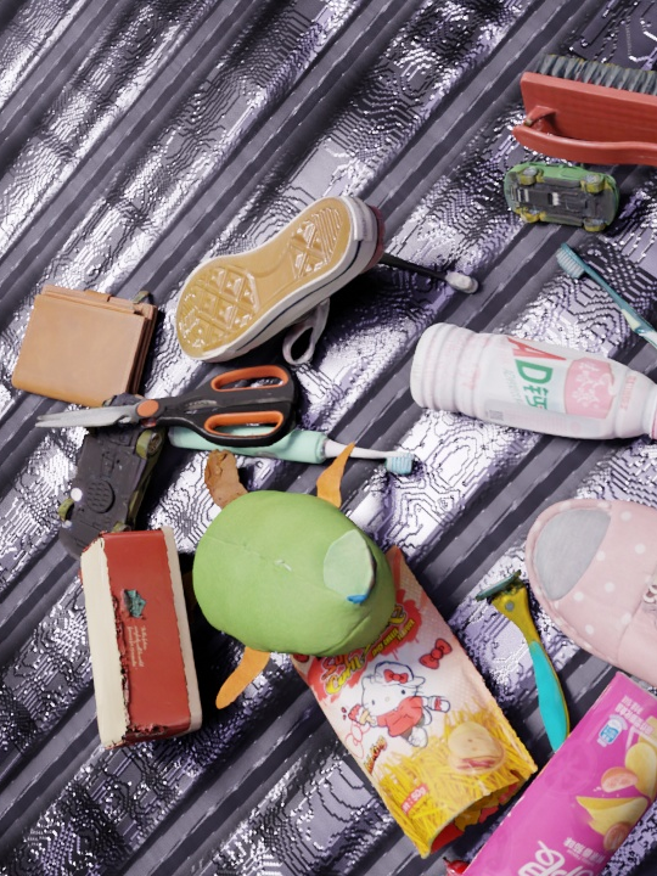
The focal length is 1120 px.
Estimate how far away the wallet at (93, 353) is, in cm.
103.4
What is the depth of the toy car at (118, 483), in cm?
98.5
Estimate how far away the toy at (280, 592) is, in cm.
86.0
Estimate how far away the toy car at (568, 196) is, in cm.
85.7
